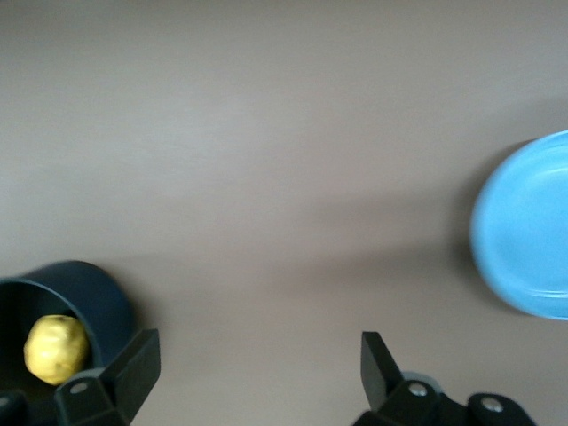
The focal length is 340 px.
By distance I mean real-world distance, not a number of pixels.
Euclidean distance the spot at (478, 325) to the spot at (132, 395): 38.7cm
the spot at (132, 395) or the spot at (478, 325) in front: the spot at (132, 395)
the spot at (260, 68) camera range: 38.2cm
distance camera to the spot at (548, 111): 35.1cm
